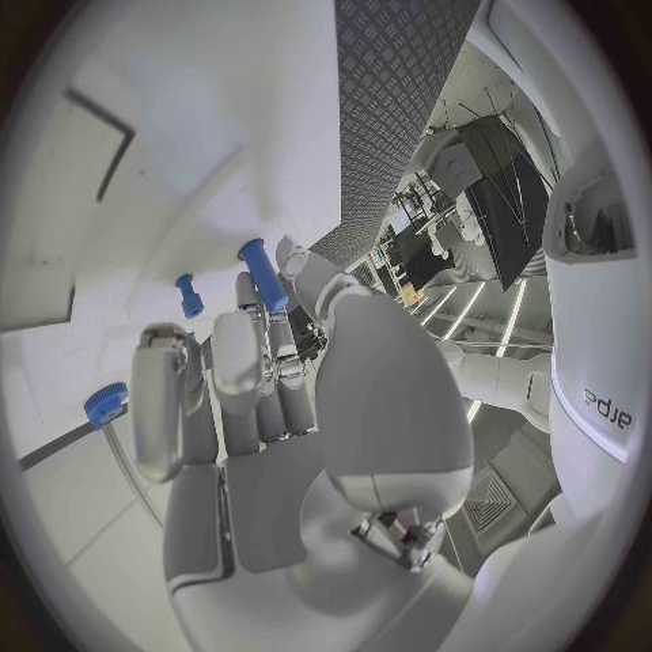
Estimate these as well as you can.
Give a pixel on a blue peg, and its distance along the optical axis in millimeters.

(262, 272), 119 millimeters

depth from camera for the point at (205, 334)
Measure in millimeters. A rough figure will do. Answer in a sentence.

The camera is 225 millimeters from the point at (205, 334).

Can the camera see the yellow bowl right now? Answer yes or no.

no

